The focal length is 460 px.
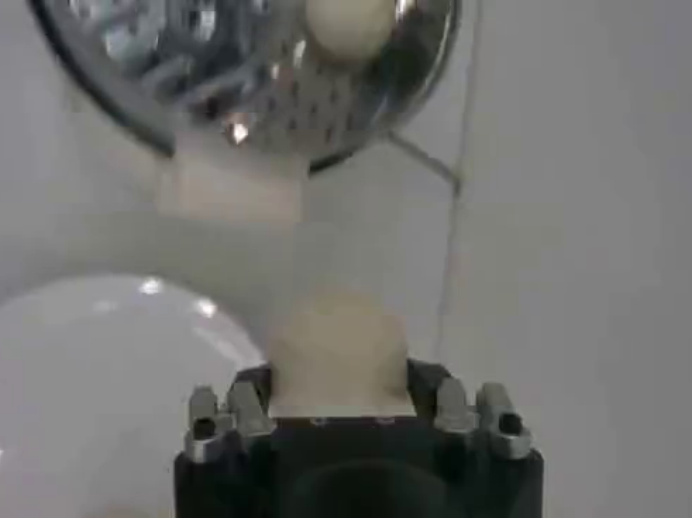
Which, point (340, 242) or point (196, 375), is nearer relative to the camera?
point (196, 375)

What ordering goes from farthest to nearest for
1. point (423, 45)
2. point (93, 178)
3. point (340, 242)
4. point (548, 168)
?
1. point (548, 168)
2. point (340, 242)
3. point (93, 178)
4. point (423, 45)

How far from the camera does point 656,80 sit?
28.54 inches

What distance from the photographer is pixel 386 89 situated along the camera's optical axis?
1.101ft

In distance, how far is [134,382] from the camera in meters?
0.402

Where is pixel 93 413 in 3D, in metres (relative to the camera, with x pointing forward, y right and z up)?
(0.385, -0.221, -0.135)

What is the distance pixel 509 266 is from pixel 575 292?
0.329 feet

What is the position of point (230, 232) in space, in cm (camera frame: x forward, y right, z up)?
(45.9, -11.7, 2.6)

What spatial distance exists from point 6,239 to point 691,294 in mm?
881

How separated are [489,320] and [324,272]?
0.211 metres

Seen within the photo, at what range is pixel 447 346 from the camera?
0.555 m

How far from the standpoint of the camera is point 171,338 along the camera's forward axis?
1.372 ft

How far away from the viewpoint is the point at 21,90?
0.387 meters

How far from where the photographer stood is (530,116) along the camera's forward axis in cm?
60.6

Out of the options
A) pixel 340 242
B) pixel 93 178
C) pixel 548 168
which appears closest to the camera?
pixel 93 178

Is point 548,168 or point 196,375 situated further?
point 548,168

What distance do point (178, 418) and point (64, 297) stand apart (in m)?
0.149

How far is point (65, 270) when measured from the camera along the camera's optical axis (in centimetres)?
38.6

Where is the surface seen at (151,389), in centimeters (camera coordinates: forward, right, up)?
(40.8, -17.8, -11.9)

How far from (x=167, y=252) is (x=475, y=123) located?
39.9cm

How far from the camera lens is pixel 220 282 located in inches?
17.60

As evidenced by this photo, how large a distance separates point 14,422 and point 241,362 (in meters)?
0.194

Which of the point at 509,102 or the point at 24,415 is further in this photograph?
the point at 509,102
